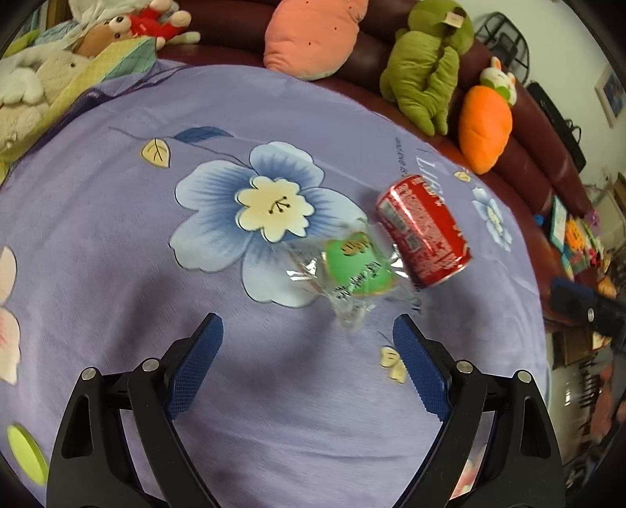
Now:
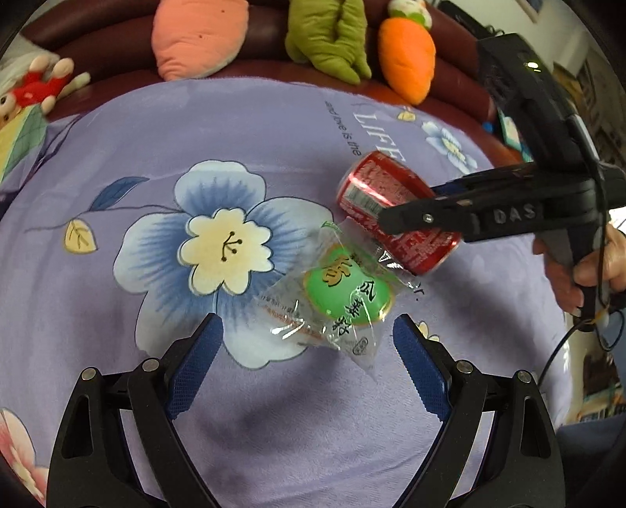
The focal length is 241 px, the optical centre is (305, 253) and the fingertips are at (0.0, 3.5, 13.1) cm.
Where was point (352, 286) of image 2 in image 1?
[362, 261]
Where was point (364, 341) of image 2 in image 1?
[356, 309]
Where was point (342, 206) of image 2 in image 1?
[378, 213]
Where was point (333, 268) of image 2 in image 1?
[352, 243]
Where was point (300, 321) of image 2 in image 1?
[311, 274]
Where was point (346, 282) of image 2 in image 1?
[359, 257]
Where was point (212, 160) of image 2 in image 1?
[288, 143]
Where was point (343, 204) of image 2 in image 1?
[379, 212]
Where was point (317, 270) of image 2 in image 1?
[339, 241]
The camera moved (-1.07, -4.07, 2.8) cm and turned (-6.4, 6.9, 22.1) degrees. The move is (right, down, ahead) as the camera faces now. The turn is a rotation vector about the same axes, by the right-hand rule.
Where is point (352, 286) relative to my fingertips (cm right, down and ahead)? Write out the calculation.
Same point in image 1: (362, 261)
Lens distortion: small
Without the rotation = (362, 261) rotated by (6.4, -6.9, -22.1) degrees = (327, 218)
Parallax in y = 218 − 286 = -68 px
Pixels from centre = 218 − 253 = -35 px
Depth = (focal length × move down − pixels from centre × move ahead) ÷ parallax = (241 × (-4.07) − (-35) × 2.8) ÷ (-68) = (-980.87 − (-98)) ÷ (-68) = -882.87 ÷ (-68) = 13.0 cm
Right of the camera = (x − centre x) × depth ÷ focal length = (352 − 305) × 13.0 ÷ 241 = 2.5 cm
Down from the camera = (y − centre y) × depth ÷ focal length = (286 − 253) × 13.0 ÷ 241 = 1.8 cm
From the fingertips = (right, down, depth) − fingertips = (2.5, 1.8, 13.0) − (0.0, 3.5, 13.1) = (2.5, -1.7, -0.1) cm
If I closed now, would that point be between the fingertips? maybe
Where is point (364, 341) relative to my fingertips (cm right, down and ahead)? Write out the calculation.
Same point in image 1: (356, 309)
Lens distortion: small
Without the rotation = (356, 309) rotated by (6.4, -6.9, -22.1) degrees = (338, 264)
Parallax in y = 264 − 341 = -77 px
Pixels from centre = 264 − 253 = 11 px
Depth = (focal length × move down − pixels from centre × move ahead) ÷ parallax = (241 × (-4.07) − 11 × 2.8) ÷ (-77) = (-980.87 − 30.8) ÷ (-77) = -1011.67 ÷ (-77) = 13.1 cm
Right of the camera ≈ 3.5 cm
Down from the camera ≈ 5.1 cm
From the fingertips = (right, down, depth) − fingertips = (3.5, 5.1, 13.1) − (0.0, 3.5, 13.1) = (3.5, 1.6, 0.0) cm
If I closed now, would that point be between the fingertips? maybe
